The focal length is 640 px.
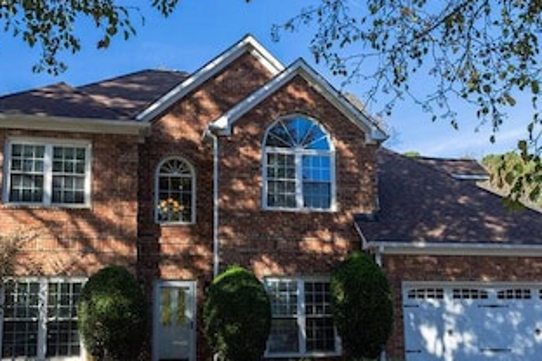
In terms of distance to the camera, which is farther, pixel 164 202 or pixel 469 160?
pixel 469 160

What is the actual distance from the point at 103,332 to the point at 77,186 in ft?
12.1

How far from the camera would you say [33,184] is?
1472cm

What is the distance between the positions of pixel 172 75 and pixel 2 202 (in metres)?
7.40

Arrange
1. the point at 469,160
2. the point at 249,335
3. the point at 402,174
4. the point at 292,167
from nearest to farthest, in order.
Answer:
the point at 249,335 < the point at 292,167 < the point at 402,174 < the point at 469,160

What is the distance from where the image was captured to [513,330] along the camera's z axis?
15.1 metres

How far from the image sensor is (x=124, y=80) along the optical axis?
18.9 m

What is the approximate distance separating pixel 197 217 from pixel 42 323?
437 centimetres

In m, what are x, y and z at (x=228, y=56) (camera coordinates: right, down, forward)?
(-1.11, -3.19, 16.97)

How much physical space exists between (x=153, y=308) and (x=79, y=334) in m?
1.79

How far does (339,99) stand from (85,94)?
6616 mm

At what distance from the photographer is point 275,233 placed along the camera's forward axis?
50.4 ft

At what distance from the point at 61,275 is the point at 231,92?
6.34 metres

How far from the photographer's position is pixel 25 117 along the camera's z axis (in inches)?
569

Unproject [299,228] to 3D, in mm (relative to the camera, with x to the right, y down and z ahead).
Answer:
(698, 1187, 15514)

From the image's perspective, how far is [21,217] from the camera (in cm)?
1440

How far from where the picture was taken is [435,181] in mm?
18964

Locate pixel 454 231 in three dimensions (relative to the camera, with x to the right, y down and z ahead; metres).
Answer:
(4.56, 1.30, 15.83)

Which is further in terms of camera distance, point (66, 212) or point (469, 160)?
point (469, 160)

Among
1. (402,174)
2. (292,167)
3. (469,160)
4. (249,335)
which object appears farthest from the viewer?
(469,160)

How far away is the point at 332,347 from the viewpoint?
15.0 m

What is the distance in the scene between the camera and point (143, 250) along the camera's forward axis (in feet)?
49.7
